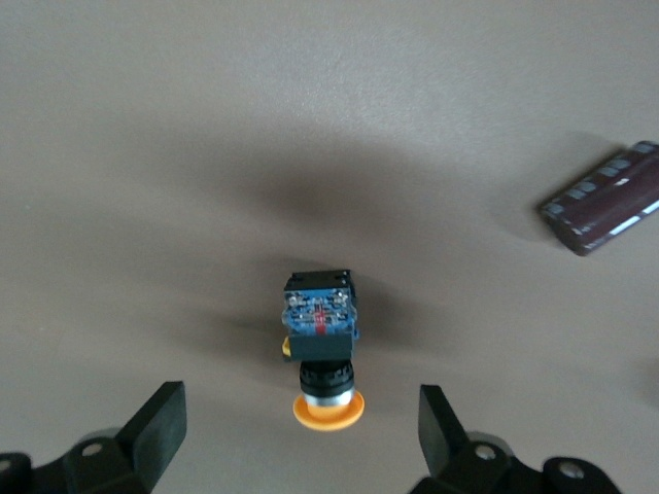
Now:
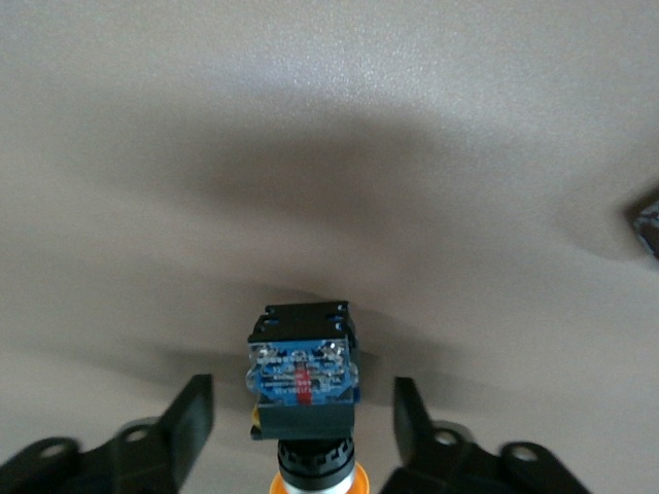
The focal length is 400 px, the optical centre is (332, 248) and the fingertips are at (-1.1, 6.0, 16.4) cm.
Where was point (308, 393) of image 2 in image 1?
[323, 326]
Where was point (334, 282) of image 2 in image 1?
[339, 255]
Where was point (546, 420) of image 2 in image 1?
[492, 360]
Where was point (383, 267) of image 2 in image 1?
[373, 245]
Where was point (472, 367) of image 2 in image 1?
[438, 318]
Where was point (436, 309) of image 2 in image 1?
[411, 275]
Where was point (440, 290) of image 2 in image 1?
[413, 262]
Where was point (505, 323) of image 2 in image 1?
[460, 285]
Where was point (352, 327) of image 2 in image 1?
[353, 285]
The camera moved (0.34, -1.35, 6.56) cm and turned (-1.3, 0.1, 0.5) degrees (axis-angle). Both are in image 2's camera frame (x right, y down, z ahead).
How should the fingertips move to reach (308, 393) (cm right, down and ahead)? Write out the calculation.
In image 1: (323, 326)
Lens distortion: small
Corrected for the turn = (323, 326) rotated by (1.3, -0.1, -0.5) degrees = (323, 317)
Parallax in y = 317 - 393 = -76 px
Pixels from centre = 317 - 248 = 69 px
Depth = (focal length * move down - pixels from centre * move ahead) / parallax = (400 * (-1.35) - 69 * 6.56) / (-76) = (-540 - 452.64) / (-76) = -992.64 / (-76) = 13.1 cm
Right of the camera = (x - centre x) * depth / focal length = (308 - 332) * 13.1 / 400 = -0.8 cm
Down from the camera = (y - centre y) * depth / focal length = (393 - 248) * 13.1 / 400 = 4.7 cm
Offset = (right, down, depth) - fingertips = (-0.8, 4.7, 13.1) - (-1.1, 6.0, 16.4) = (0.3, -1.3, -3.3) cm
Between the fingers? maybe
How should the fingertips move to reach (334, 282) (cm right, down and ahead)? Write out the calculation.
In image 1: (339, 255)
Lens distortion: small
Corrected for the turn = (339, 255) rotated by (1.3, -0.1, -0.5) degrees = (338, 246)
Parallax in y = 246 - 282 = -36 px
Pixels from centre = 246 - 248 = -2 px
Depth = (focal length * move down - pixels from centre * move ahead) / parallax = (400 * (-1.35) - (-2) * 6.56) / (-36) = (-540 - (-13.12)) / (-36) = -526.88 / (-36) = 14.6 cm
Right of the camera = (x - centre x) * depth / focal length = (334 - 332) * 14.6 / 400 = 0.1 cm
Down from the camera = (y - centre y) * depth / focal length = (282 - 248) * 14.6 / 400 = 1.2 cm
Offset = (right, down, depth) - fingertips = (0.1, 1.2, 14.6) - (-1.1, 6.0, 16.4) = (1.2, -4.8, -1.8) cm
Between the fingers? no
